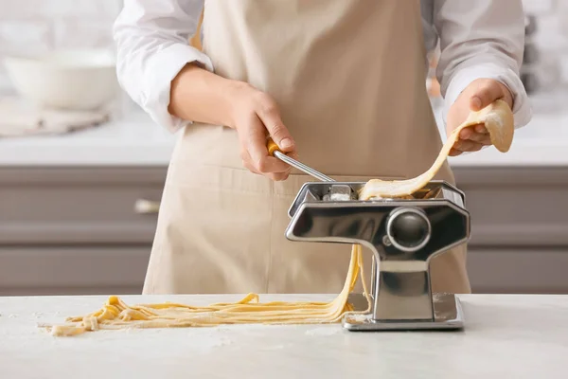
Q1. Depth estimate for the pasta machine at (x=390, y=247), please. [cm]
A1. about 147.3 cm

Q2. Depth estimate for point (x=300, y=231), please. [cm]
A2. about 147.1 cm

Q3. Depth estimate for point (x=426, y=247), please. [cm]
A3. about 147.1 cm

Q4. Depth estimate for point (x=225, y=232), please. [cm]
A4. about 182.9 cm

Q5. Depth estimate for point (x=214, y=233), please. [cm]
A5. about 183.5 cm

